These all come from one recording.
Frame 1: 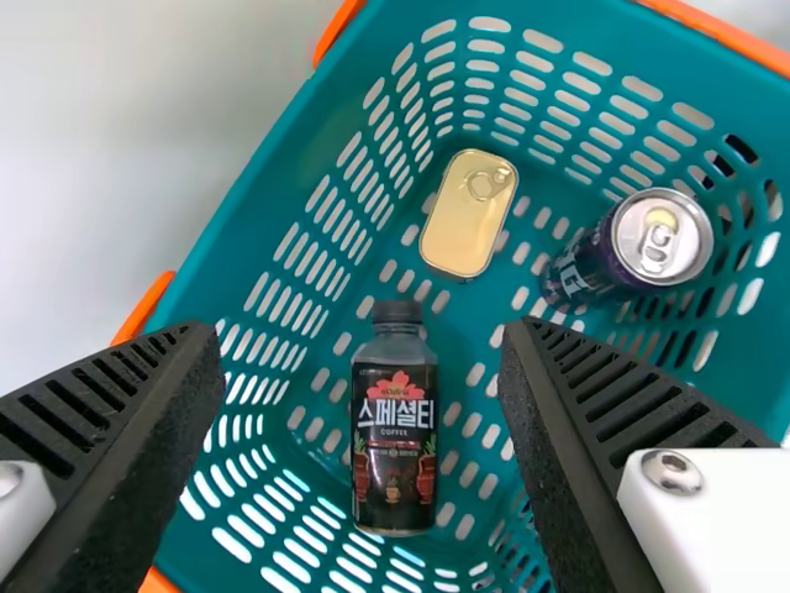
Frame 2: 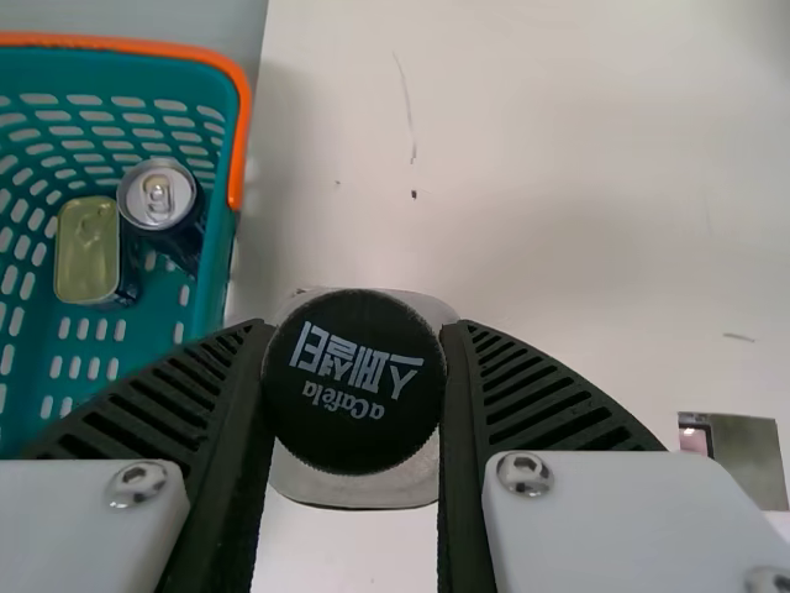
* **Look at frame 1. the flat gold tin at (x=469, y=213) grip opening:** 55 millimeters
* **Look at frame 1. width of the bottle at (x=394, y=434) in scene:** 60 millimeters
